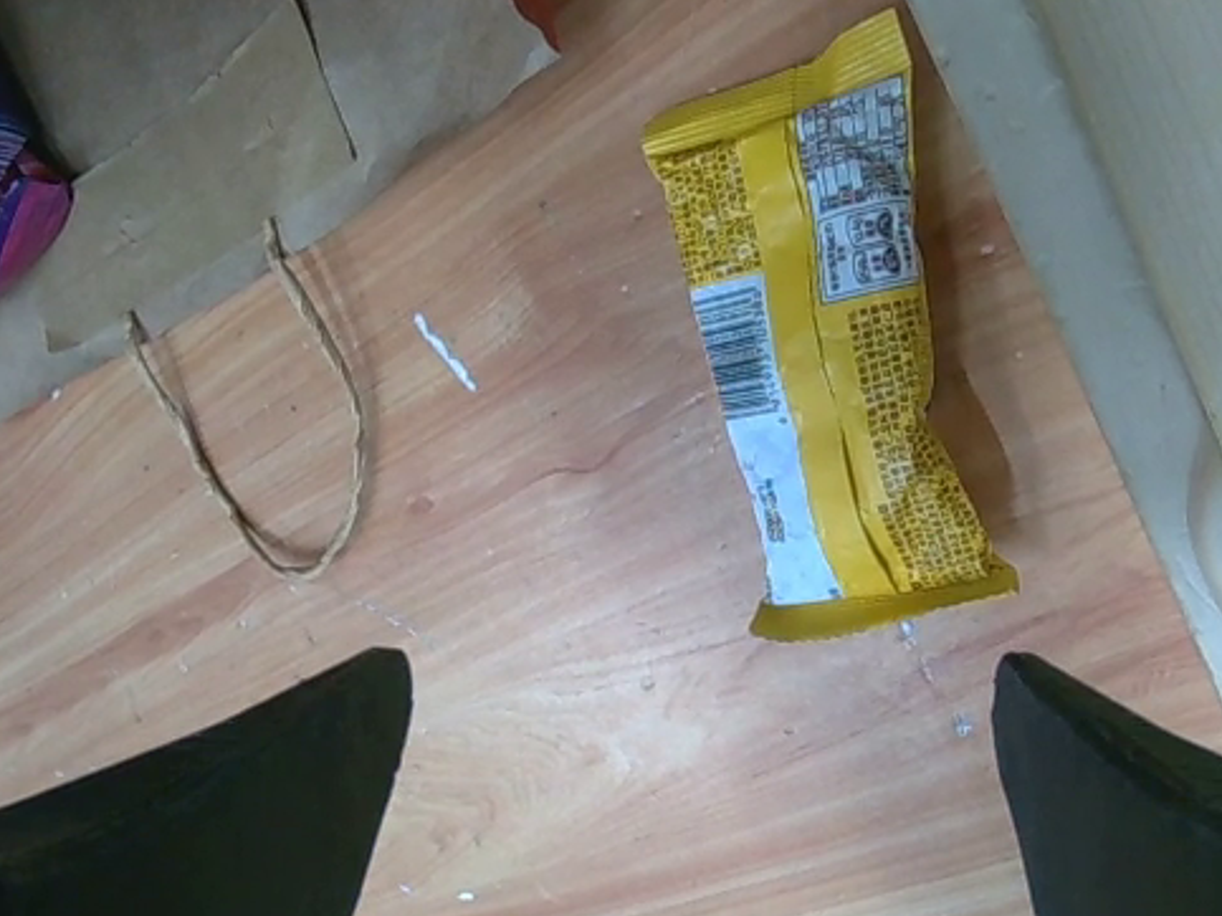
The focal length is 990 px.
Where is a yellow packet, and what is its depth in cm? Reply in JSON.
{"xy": [788, 168], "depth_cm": 20.5}
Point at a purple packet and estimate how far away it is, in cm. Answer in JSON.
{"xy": [1, 198], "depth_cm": 28.1}
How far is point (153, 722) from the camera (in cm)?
36.5
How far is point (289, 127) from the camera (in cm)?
24.7
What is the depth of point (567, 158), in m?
0.239
